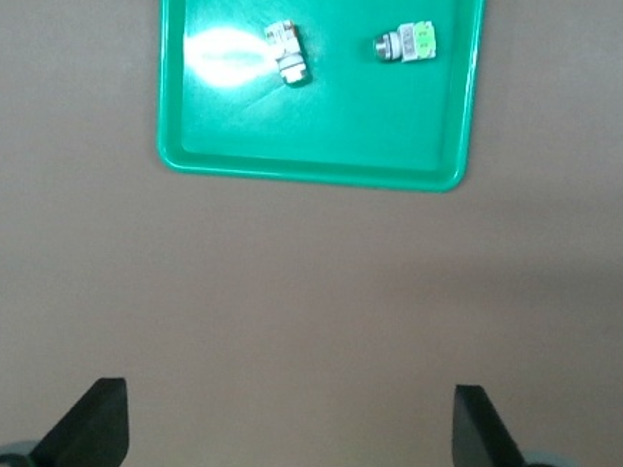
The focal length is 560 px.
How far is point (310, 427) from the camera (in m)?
0.683
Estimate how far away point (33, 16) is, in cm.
60.5
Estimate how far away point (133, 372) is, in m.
0.676
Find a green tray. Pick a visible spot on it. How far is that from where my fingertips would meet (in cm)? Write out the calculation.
Where the fingertips would meet: pixel (291, 416), depth: about 16.4 cm
Green tray: pixel (373, 123), depth: about 61.7 cm
Ahead = object depth - fingertip depth = 61.7 - 16.4 = 45.3 cm
Right of the fingertips: about 6.3 cm
Down from the fingertips: about -15.6 cm
Distance = sqrt(ahead^2 + right^2 + down^2) = sqrt(45.3^2 + 6.3^2 + (-15.6)^2) = 48.3 cm
